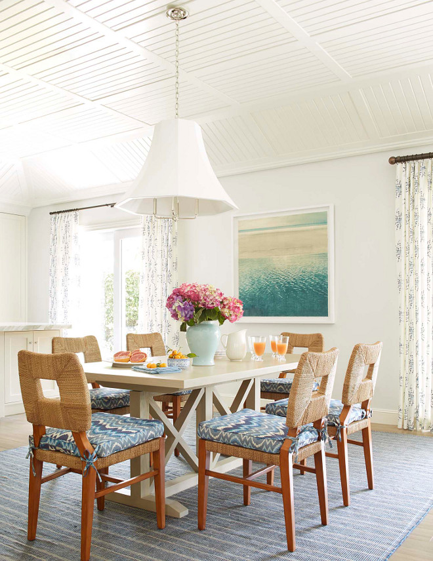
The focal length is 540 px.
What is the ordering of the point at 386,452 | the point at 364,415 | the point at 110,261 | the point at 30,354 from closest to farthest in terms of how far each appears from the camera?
the point at 30,354
the point at 364,415
the point at 386,452
the point at 110,261

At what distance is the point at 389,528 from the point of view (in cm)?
255

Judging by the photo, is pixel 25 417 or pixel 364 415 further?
pixel 25 417

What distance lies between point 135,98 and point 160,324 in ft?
8.43

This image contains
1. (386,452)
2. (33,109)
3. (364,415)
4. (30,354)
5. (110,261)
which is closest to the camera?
(30,354)

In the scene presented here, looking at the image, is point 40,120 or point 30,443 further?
point 40,120

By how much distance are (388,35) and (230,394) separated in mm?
3712

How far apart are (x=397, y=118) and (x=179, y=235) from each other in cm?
267

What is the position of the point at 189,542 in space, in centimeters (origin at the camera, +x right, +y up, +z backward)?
(-12, -118, -240)

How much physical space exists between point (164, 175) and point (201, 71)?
4.89 feet

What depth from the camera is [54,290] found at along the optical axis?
287 inches

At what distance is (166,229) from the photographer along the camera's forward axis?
20.0 ft

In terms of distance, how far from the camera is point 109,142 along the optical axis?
5859 mm

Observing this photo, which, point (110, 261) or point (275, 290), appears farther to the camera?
point (110, 261)

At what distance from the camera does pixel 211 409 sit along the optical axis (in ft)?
10.4

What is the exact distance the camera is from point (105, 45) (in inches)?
144

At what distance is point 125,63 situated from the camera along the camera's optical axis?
394 centimetres

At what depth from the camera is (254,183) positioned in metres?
5.61

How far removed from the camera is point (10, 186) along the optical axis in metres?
7.13

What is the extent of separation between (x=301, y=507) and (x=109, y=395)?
1.32m

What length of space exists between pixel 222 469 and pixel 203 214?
1645 mm

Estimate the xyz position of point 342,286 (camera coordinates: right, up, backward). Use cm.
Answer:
(118, -5, -502)

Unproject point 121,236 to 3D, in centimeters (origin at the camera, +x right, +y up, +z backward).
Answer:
(-121, 56, -683)
